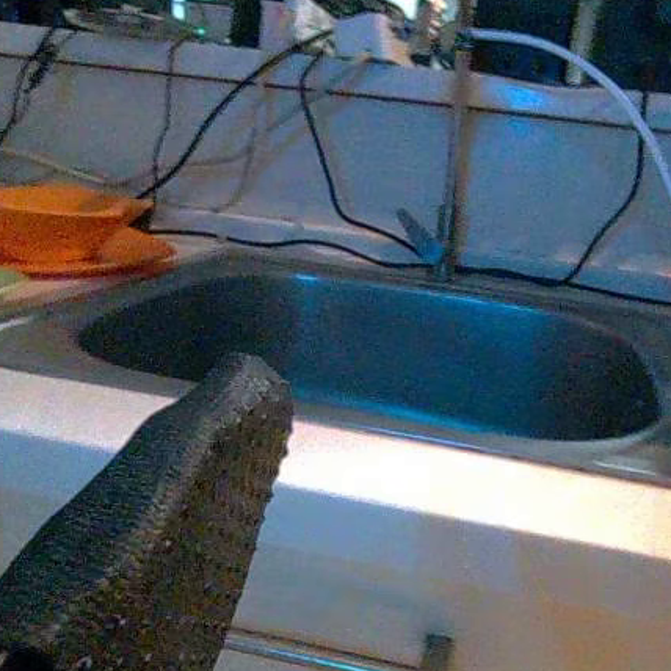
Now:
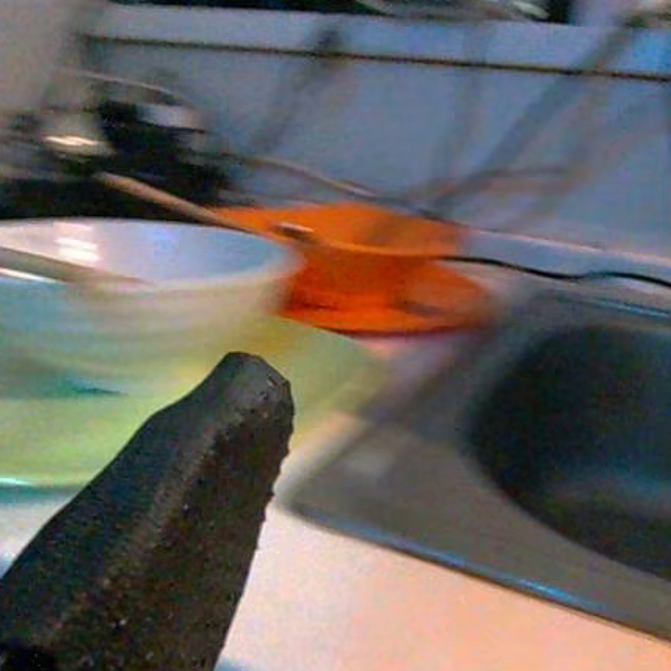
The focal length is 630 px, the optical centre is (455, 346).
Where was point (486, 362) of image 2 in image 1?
[137, 291]
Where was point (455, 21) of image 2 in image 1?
[149, 39]
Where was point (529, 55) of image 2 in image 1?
[209, 69]
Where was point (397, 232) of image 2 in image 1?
[98, 206]
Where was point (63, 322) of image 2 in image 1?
out of view
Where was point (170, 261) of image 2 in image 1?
out of view
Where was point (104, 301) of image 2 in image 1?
out of view
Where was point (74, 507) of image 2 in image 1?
on the gripper
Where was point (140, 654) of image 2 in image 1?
on the gripper
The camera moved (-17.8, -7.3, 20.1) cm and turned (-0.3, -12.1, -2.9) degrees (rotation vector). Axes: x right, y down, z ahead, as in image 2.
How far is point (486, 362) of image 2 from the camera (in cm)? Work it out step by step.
Same point in image 1: (137, 291)
Lens distortion: small
With the camera's turn undone = (137, 291) rotated by (0.3, 12.1, 2.9) degrees = (293, 280)
Disparity in x = 293 - 486 = -193 px
Pixels from centre = 293 - 455 = -162 px
Depth = (focal length * move right - pixels from centre * move ahead) / disparity = (630 * (-17.8) - (-162) * 20.1) / (-193) = (-11214 - (-3256.2)) / (-193) = -7957.8 / (-193) = 41.2 cm
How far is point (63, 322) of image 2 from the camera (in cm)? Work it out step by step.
Same point in image 1: out of view, so can't triangulate
Estimated depth ≈ 24.8 cm
